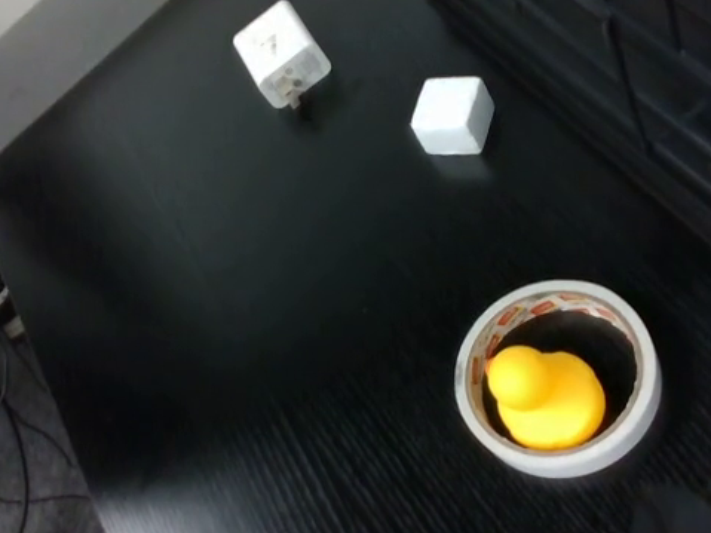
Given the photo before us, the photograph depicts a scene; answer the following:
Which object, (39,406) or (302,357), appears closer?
(302,357)

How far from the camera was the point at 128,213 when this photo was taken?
0.627 metres

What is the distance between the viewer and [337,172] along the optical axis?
567 mm

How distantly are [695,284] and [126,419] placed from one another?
333 millimetres

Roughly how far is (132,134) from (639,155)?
1.186 feet

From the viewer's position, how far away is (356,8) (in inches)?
24.67

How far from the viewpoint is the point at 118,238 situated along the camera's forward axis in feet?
2.035

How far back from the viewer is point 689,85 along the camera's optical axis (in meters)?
0.478

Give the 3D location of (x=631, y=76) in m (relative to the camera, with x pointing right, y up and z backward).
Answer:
(0.148, 0.101, -0.494)

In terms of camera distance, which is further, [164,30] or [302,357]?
[164,30]

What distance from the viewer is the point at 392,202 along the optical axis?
1.768ft

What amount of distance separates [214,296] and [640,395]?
269mm

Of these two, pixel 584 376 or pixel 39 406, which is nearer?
pixel 584 376

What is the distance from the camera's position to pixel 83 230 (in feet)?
2.091

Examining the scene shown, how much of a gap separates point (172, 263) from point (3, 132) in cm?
29.9

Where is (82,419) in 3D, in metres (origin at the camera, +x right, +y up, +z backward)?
(-0.172, -0.096, -0.562)

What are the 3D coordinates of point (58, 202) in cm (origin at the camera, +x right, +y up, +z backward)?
(-21.8, 4.7, -66.2)

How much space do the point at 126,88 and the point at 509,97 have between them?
30.4 centimetres

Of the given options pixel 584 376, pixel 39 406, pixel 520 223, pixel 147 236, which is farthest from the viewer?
pixel 39 406

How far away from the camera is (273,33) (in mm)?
602

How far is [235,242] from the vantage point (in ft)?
1.887

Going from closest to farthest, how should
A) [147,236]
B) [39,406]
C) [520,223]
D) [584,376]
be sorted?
[584,376], [520,223], [147,236], [39,406]

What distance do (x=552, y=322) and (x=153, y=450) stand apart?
244 millimetres
